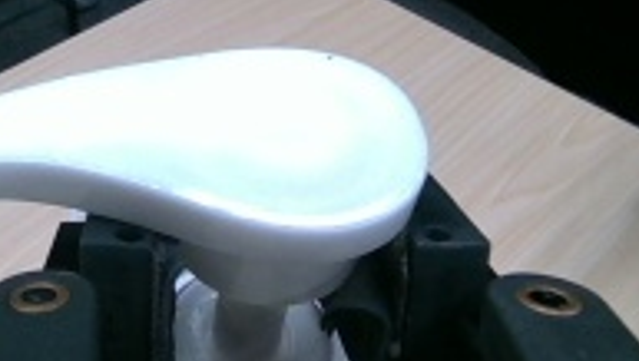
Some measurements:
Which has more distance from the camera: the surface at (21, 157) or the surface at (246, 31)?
surface at (246, 31)
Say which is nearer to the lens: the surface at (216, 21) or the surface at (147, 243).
surface at (147, 243)
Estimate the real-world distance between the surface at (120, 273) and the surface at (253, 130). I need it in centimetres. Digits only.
2.3
